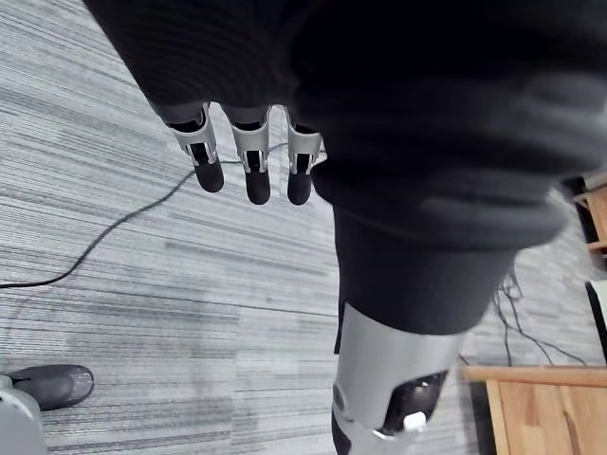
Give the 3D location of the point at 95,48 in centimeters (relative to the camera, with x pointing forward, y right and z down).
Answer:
(69.9, -52.8, -46.9)

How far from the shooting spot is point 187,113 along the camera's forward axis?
0.11 m

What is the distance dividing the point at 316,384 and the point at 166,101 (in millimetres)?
776

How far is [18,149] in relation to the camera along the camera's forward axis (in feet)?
1.83

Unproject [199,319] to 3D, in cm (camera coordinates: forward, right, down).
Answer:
(63.5, -24.4, 18.0)

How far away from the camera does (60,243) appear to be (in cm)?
55.1

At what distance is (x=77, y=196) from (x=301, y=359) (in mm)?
620

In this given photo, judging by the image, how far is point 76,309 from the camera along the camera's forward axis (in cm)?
53.5

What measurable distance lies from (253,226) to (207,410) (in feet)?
1.43

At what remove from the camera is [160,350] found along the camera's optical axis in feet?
1.91

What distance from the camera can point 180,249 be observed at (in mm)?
657

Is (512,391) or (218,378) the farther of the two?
(512,391)

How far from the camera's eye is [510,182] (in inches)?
1.96

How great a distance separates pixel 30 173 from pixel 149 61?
707mm

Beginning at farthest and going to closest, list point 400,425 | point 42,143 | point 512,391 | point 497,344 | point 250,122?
point 497,344 > point 512,391 > point 42,143 > point 250,122 > point 400,425

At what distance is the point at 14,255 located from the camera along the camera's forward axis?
1.681ft

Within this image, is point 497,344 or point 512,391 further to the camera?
point 497,344

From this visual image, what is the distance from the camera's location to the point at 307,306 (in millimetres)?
792

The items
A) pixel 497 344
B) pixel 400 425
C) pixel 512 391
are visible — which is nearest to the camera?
pixel 400 425

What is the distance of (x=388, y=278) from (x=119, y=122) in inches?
32.13

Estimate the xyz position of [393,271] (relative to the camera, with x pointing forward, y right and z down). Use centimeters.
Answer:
(6.3, 1.8, 0.7)

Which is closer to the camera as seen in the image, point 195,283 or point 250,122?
point 250,122

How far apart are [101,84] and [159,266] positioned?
0.46 meters
